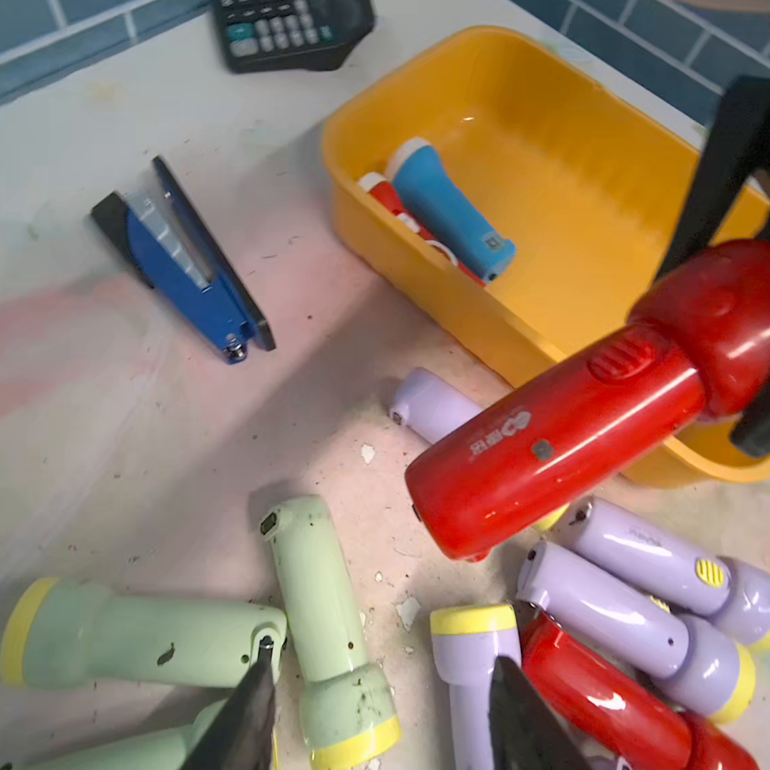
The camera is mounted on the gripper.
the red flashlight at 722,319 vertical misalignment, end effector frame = Up: 2.1 inches
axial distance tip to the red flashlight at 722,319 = 2.1 inches
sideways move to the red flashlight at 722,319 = Right: 3.5 inches
